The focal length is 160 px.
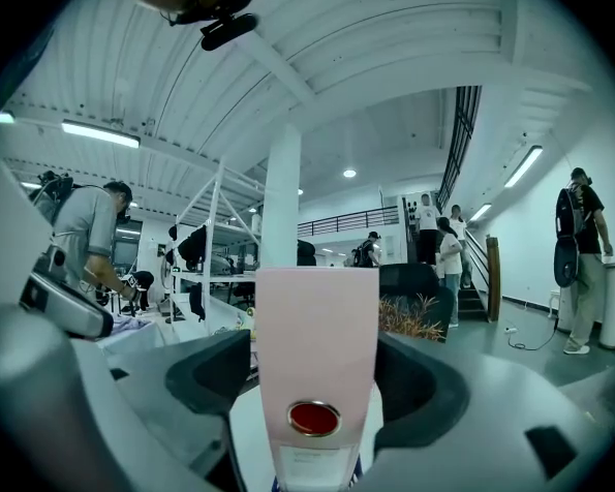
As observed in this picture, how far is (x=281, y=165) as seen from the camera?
1.357 m

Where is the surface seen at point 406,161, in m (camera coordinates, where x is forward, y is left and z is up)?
(5.184, -3.924, 3.392)

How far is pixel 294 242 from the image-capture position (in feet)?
4.610

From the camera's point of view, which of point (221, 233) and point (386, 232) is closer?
point (221, 233)

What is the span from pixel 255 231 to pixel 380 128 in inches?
210.40

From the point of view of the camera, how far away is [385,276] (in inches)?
29.13

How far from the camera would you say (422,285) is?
24.88 inches

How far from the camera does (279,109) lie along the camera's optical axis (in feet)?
4.681

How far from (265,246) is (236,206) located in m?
0.813

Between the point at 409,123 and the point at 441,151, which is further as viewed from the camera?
the point at 441,151

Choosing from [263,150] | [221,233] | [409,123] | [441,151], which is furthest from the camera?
[441,151]

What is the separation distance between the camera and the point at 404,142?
4498 mm

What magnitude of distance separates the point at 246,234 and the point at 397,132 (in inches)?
230.24

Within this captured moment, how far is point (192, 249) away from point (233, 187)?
67.6cm

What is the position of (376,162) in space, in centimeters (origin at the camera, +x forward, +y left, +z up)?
(573.9, -284.4, 347.0)

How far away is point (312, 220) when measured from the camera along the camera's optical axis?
7.643 metres

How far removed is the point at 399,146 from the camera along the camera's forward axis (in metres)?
4.724

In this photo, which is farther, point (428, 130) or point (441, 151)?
point (441, 151)

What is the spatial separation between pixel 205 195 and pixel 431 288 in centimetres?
194.3

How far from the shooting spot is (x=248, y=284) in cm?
354.8

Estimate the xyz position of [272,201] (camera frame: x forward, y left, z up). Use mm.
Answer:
(1355, 314, 401)

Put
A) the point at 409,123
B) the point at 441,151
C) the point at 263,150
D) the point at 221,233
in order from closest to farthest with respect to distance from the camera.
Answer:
the point at 221,233, the point at 263,150, the point at 409,123, the point at 441,151

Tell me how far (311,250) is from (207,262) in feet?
3.547
